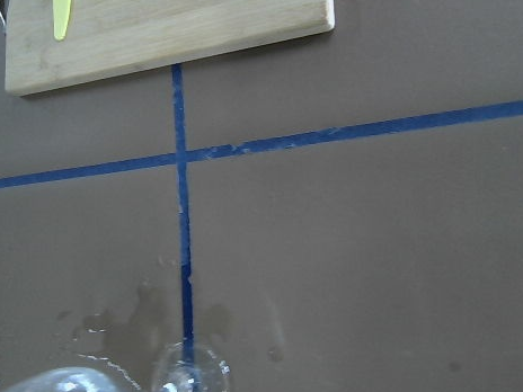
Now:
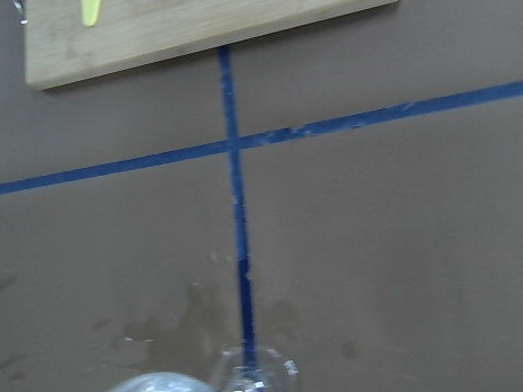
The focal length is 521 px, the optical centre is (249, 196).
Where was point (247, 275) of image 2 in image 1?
[189, 279]
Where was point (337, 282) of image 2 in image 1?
[264, 290]
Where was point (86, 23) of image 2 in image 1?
[56, 37]
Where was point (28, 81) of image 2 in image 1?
[6, 88]
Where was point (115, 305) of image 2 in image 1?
[76, 299]
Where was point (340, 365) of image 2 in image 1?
[263, 366]
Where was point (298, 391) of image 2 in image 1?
[229, 387]
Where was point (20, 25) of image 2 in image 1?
[3, 34]
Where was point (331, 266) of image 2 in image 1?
[260, 275]
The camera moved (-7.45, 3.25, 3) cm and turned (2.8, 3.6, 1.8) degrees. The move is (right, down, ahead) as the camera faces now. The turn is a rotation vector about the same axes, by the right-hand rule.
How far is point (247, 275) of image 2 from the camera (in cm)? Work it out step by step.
In image 1: (189, 279)
Lens distortion: small
Corrected for the turn = (189, 279) rotated by (-2.8, -3.6, -1.8) degrees = (158, 309)
Parallax in x = 158 − 247 = -89 px
Pixels from centre = 158 − 249 = -91 px
Depth = (focal length × move right − pixels from centre × move ahead) ÷ parallax = (521 × (-7.45) − (-91) × 3) ÷ (-89) = (-3881.45 − (-273)) ÷ (-89) = -3608.45 ÷ (-89) = 40.5 cm
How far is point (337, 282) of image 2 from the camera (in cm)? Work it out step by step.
In image 1: (264, 290)
Lens distortion: small
Corrected for the turn = (264, 290) rotated by (-2.8, -3.6, -1.8) degrees = (235, 317)
Parallax in x = 235 − 337 = -102 px
Pixels from centre = 235 − 249 = -14 px
Depth = (focal length × move right − pixels from centre × move ahead) ÷ parallax = (521 × (-7.45) − (-14) × 3) ÷ (-102) = (-3881.45 − (-42)) ÷ (-102) = -3839.45 ÷ (-102) = 37.6 cm
